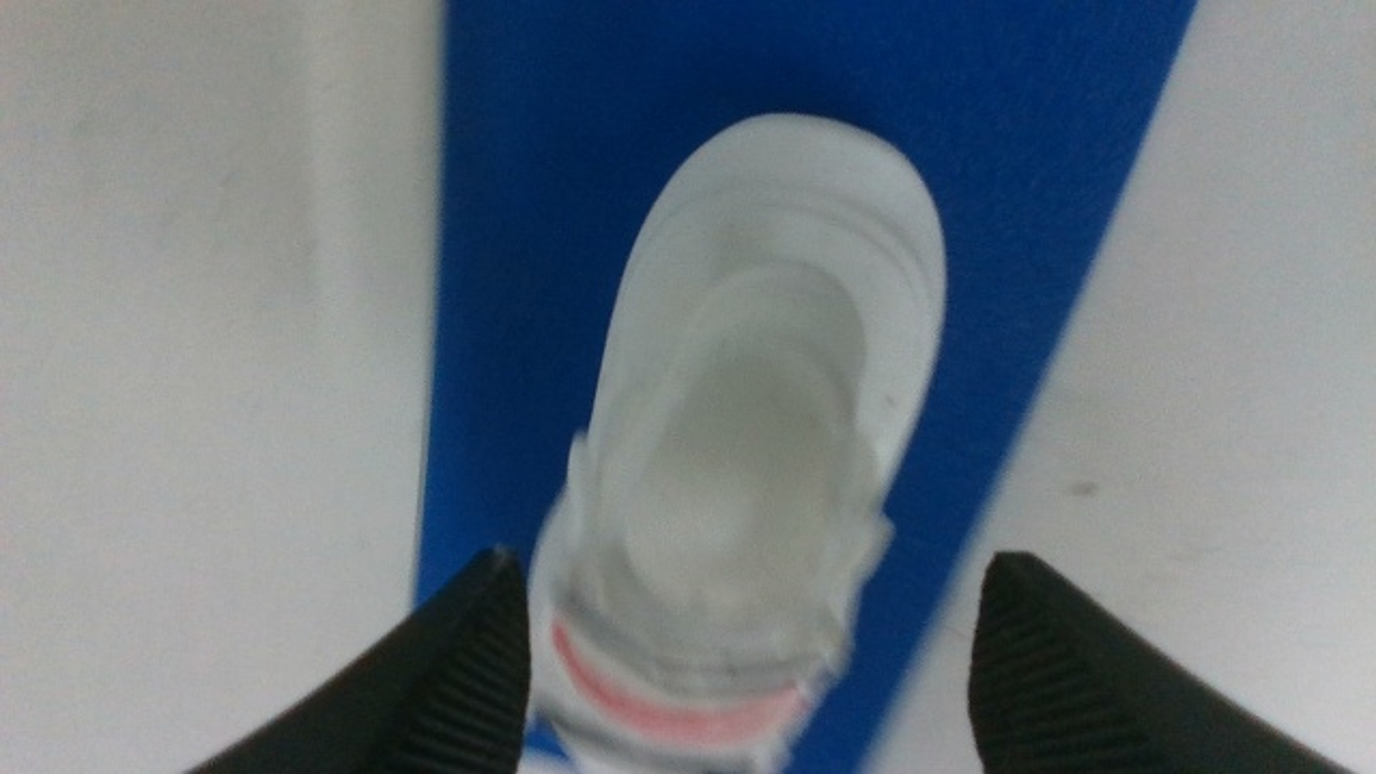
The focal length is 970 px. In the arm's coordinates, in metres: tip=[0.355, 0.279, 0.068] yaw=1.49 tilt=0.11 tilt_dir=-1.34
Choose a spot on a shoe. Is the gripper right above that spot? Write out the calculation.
Shoe: pixel (740, 517)
Where the gripper would land: (752, 470)
Error right in the picture ≈ -0.002 m
Error up in the picture ≈ -0.008 m
Picture right, in the arm's axes = (cos(yaw), sin(yaw)) = (cos(1.49), sin(1.49)) = (0.081, 0.997)
Picture up, in the arm's axes = (-sin(yaw), cos(yaw)) = (-0.997, 0.081)
Move = error right * picture right + error up * picture up = -0.002 * (0.081, 0.997) + (-0.008) * (-0.997, 0.081) = (0.008, -0.003) m
Target = tip + move = (0.355, 0.279) + (0.008, -0.003) = (0.363, 0.276) m
Length of the move = sqrt(0.008^2 + (-0.003)^2) = 0.009 m
Lined up (within 0.02 m)? 0.009 < 0.02, so yes
